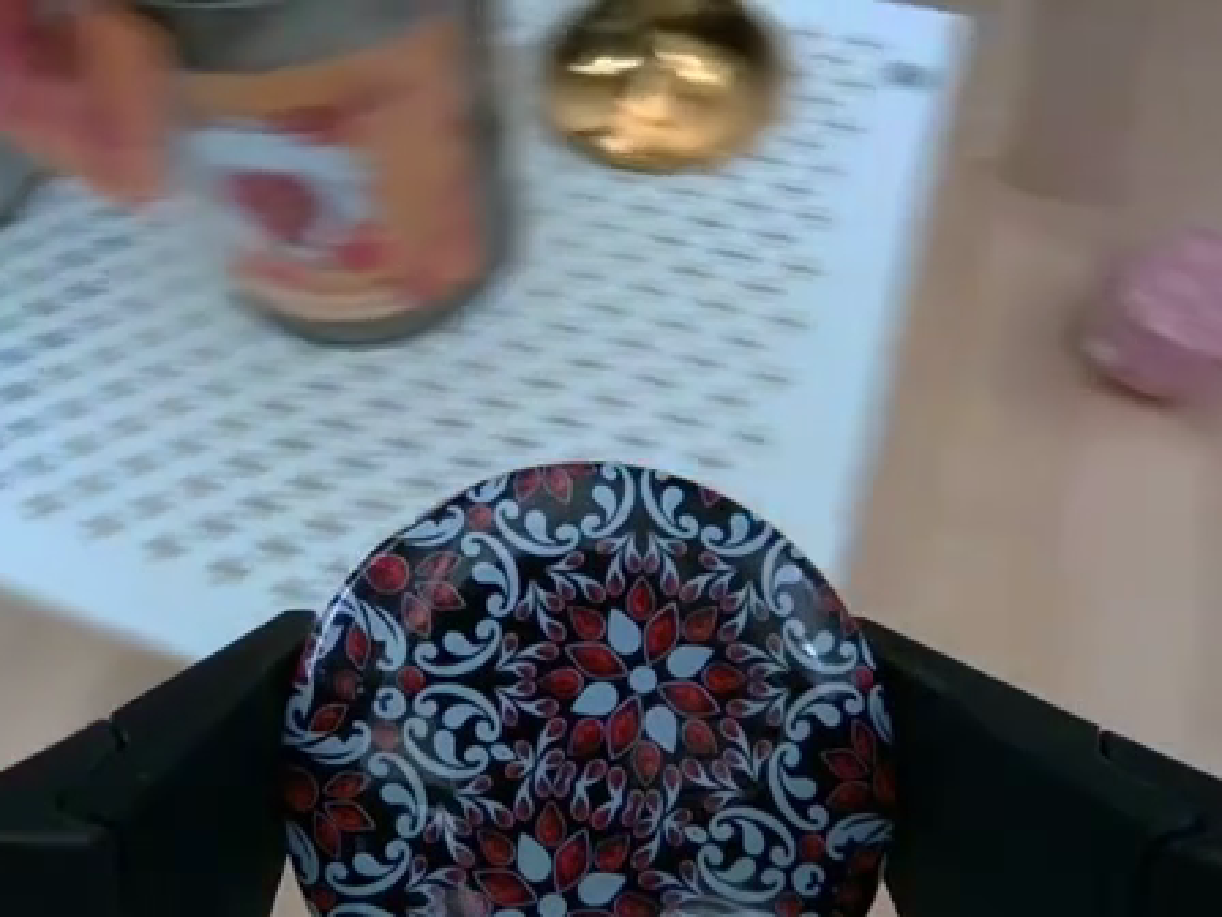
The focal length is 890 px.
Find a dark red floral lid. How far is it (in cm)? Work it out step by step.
Pixel: (593, 735)
Endpoints: (287, 723), (887, 723)
Size in pixels = 887 − 287 = 600 px
True size ≈ 6.0 cm
Depth = focal length × true size ÷ size in pixels = 890 × 6.0 ÷ 600 = 8.9 cm
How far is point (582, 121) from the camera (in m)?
0.230
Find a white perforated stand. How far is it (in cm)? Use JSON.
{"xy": [17, 405], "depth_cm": 21.5}
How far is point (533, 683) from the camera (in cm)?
8.7
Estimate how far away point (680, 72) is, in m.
0.227
